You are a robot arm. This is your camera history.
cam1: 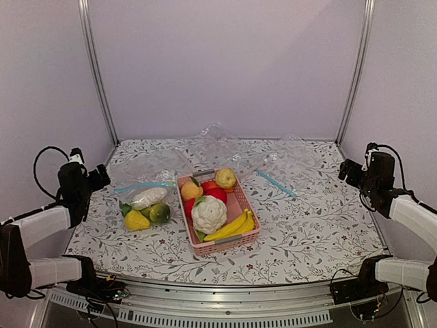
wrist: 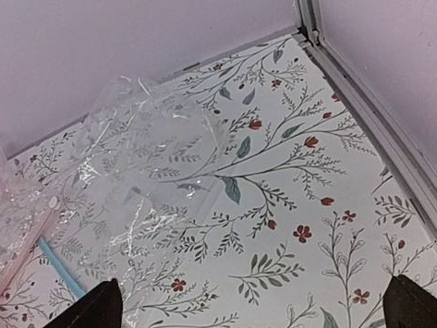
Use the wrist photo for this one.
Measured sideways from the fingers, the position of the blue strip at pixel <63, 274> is 8.7 inches left.
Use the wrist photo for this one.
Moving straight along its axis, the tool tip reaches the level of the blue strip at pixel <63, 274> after 5.8 inches.
